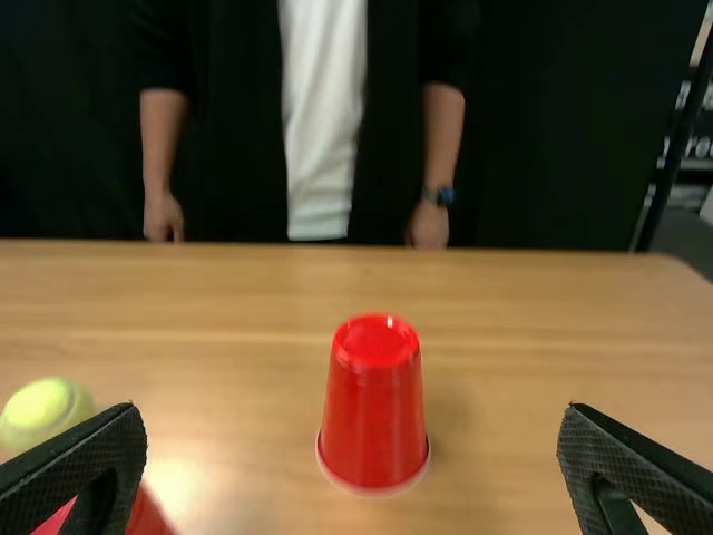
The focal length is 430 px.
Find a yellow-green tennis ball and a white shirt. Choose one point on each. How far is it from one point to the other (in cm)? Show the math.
Yellow-green tennis ball: pixel (50, 406), depth ≈ 33.4 cm
White shirt: pixel (323, 30), depth ≈ 60.0 cm
Difference across the image ≈ 48.3 cm
Depth difference = 60.0 − 33.4 = 26.6 cm
Straight-line distance = √(difference across the image² + depth difference²) = √(48.3² + 26.6²) = 55.1 cm
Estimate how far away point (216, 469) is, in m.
0.349
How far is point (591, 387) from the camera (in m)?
0.425
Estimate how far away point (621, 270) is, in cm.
62.5
